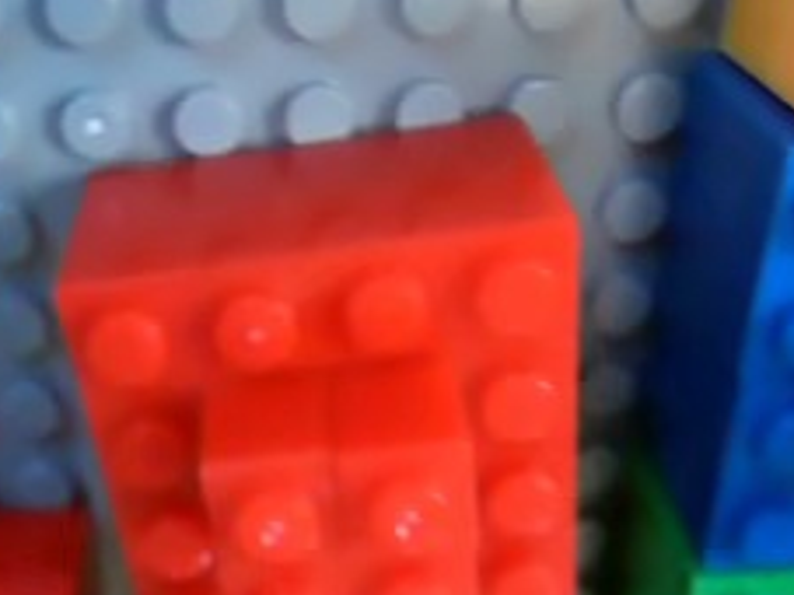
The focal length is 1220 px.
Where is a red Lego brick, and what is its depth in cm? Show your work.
Location: (327, 337)
Endpoints: (97, 431), (575, 364)
Apparent size = √((575 − 97)² + (431 − 364)²) = 483 px
Physical size ≈ 2.9 cm
Depth = focal length × physical size / apparent size = 1220 × 2.9 / 483 = 7.3 cm
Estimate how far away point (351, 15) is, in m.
0.077
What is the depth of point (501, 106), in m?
0.082
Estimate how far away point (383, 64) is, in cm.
8.0
